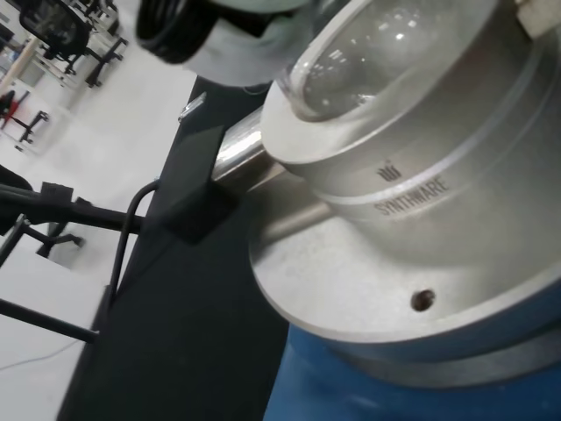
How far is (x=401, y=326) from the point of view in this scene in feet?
0.384

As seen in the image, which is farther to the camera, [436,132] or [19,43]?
[19,43]

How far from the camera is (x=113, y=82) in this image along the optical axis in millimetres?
4669

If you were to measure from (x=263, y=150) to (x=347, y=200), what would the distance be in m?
0.039

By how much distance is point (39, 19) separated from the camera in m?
5.145

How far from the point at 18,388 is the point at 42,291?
36.9 centimetres

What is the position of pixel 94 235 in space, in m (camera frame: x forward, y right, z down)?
(2.881, -1.010, 0.129)

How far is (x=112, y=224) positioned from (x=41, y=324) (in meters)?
0.370

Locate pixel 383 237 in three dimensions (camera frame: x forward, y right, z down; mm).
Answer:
(136, 26, 7)

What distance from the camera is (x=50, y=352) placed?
6.669ft

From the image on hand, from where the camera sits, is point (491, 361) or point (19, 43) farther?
point (19, 43)

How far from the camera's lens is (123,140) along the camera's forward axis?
347.2 cm

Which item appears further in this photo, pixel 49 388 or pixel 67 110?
pixel 67 110

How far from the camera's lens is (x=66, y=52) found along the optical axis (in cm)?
536.0

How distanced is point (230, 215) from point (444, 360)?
3.40 inches

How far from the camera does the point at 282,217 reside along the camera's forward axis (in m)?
0.174

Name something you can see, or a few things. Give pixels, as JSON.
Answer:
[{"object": "glass", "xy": [386, 44]}]

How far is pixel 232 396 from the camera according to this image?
0.292 metres
